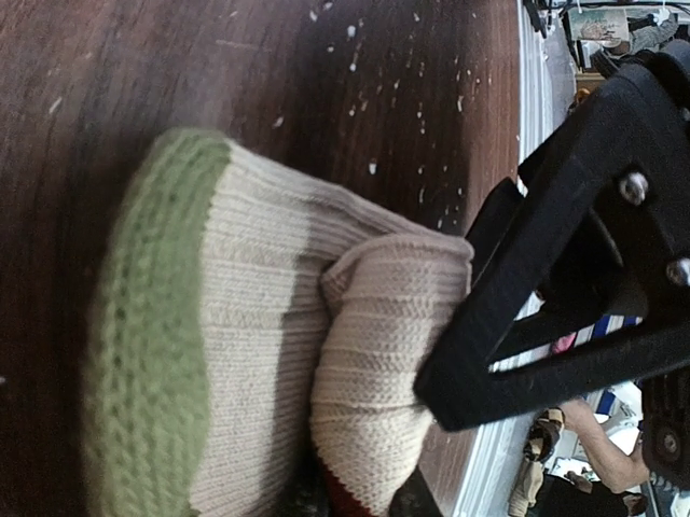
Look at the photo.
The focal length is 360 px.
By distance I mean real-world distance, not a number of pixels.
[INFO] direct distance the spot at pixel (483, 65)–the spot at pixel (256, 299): 0.181 meters
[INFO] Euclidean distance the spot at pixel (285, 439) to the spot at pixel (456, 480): 0.192 meters
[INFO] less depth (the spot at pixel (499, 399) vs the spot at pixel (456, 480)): the spot at pixel (499, 399)
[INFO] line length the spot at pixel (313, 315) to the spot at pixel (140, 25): 0.069 meters
